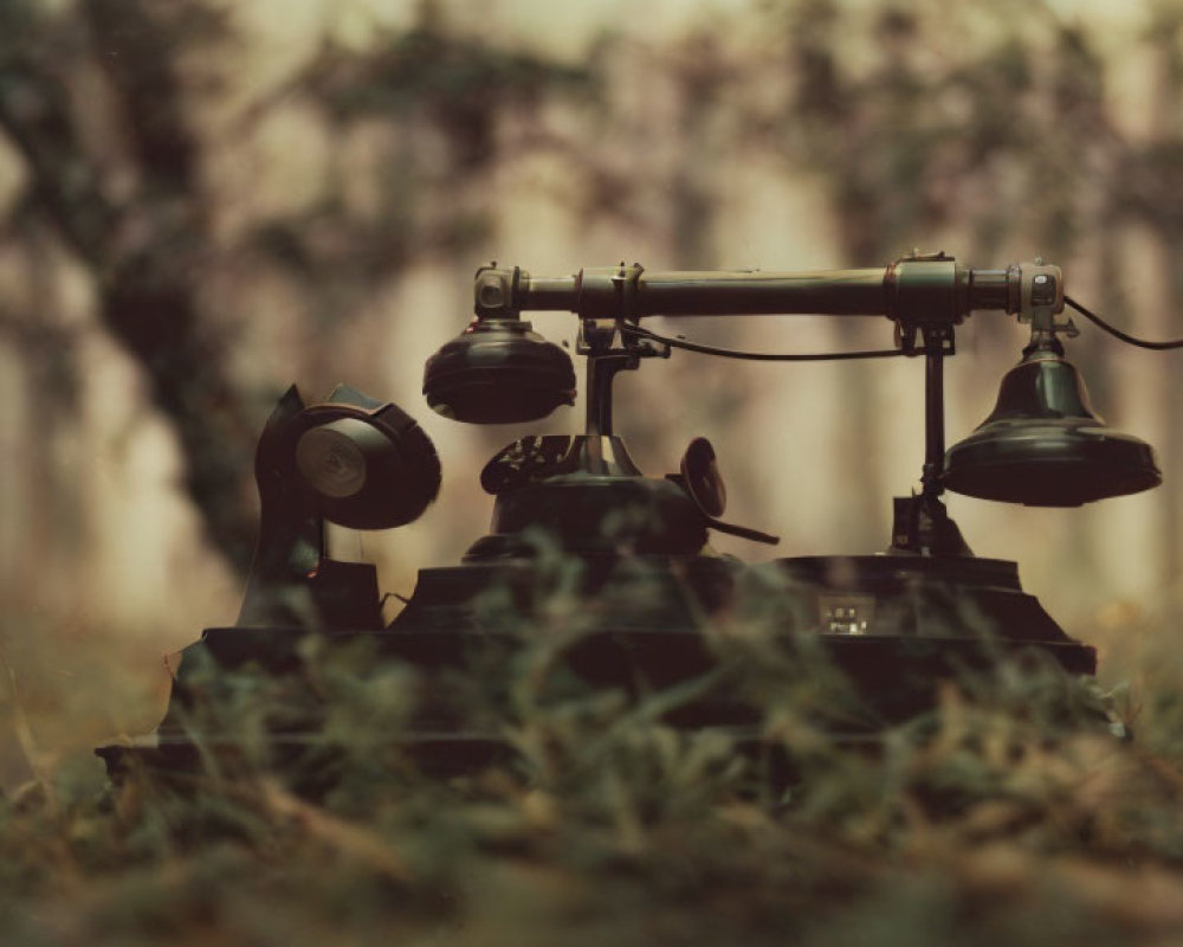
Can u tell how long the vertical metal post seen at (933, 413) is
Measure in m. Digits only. 0.055
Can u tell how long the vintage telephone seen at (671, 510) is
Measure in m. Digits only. 0.349
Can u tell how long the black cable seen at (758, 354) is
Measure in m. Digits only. 0.103
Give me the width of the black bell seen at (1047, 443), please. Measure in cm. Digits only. 6.5
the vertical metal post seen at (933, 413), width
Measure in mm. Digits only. 7
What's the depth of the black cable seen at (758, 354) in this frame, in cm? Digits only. 72.8
